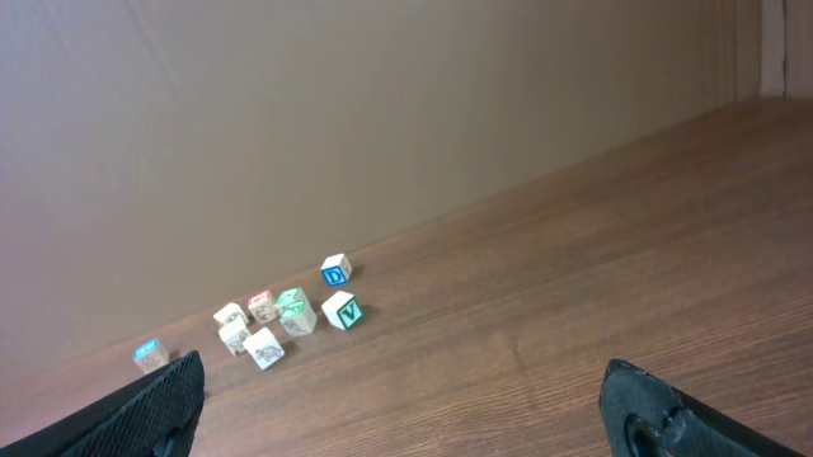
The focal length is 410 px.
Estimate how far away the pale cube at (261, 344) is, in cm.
45.8
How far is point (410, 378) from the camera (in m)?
0.36
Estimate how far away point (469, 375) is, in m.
0.34
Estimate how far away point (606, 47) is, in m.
0.55
